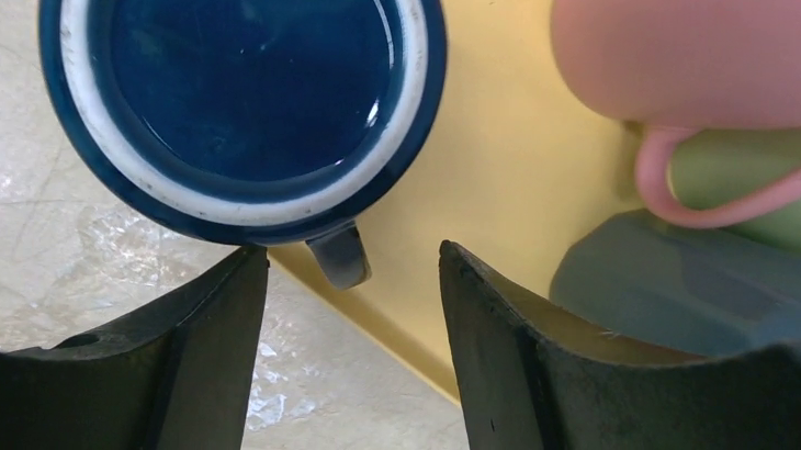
To centre the pink mug at (696, 22) in a zoomed-in view, which direction should the image itself be dragged, right or left?
left
Fill the blank with right or left so the sentence is correct for the camera view: 'The gripper is not to the ___ of the pink mug at (696, 22).'
right
If the camera had to dodge the blue mug at (246, 67), which way should it dodge, right or left?
right
